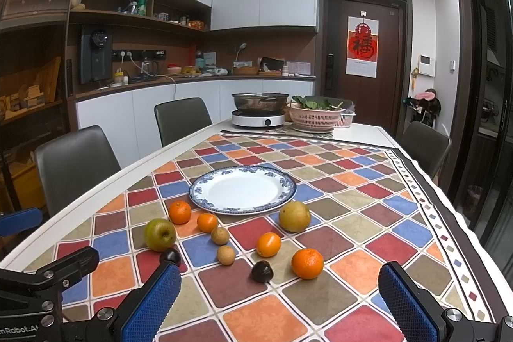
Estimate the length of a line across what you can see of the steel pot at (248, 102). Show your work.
True span ≈ 23.2 cm
Edge pixels: (234, 103), (286, 103)
Apparent span = 286 − 234 = 52 px
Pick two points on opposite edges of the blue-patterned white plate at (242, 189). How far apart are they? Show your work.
True span ≈ 21.5 cm
Edge pixels: (189, 191), (295, 188)
Apparent span = √((295 − 189)² + (191 − 188)²) = 106 px
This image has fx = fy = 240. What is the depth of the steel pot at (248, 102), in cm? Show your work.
Depth = focal length × true span ÷ apparent span = 240 × 23.2 ÷ 52 = 107.1 cm
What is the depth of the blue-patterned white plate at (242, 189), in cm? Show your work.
Depth = focal length × true span ÷ apparent span = 240 × 21.5 ÷ 106 = 48.7 cm
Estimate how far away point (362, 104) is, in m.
2.371
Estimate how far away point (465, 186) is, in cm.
165.1
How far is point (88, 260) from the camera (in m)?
0.116
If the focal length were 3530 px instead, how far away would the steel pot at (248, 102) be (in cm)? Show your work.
Depth = focal length × true span ÷ apparent span = 3530 × 23.2 ÷ 52 = 1574.9 cm
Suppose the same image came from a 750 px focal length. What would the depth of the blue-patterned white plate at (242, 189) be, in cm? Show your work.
Depth = focal length × true span ÷ apparent span = 750 × 21.5 ÷ 106 = 152.1 cm
